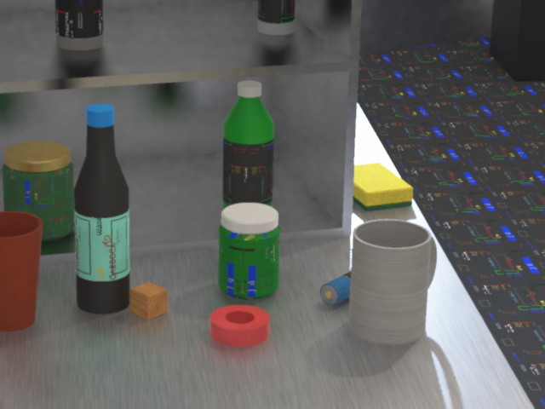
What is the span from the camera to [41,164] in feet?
6.122

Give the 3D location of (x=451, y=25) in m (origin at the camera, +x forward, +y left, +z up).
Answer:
(5.432, -0.622, 0.622)

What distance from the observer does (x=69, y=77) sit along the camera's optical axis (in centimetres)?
180.1

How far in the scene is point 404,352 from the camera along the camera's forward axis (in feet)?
5.492

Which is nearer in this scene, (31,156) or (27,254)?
(27,254)

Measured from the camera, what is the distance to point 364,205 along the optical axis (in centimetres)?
206.1

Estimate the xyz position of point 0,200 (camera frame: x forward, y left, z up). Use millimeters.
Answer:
(2029, 353, 5)

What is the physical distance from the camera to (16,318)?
1.694 metres

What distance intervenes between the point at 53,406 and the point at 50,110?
0.677 m

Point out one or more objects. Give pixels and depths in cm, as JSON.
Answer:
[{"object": "bottle", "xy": [101, 220], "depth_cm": 170.5}, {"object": "jar", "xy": [41, 185], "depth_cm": 187.1}]

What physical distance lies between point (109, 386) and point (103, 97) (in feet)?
2.143

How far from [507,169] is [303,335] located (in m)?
2.606

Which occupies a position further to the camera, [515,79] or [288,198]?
[515,79]

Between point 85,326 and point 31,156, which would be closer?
point 85,326

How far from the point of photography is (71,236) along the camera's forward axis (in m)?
1.922

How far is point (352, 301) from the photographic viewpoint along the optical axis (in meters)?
1.705

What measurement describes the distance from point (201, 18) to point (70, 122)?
239 millimetres

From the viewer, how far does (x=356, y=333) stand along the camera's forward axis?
170.6cm
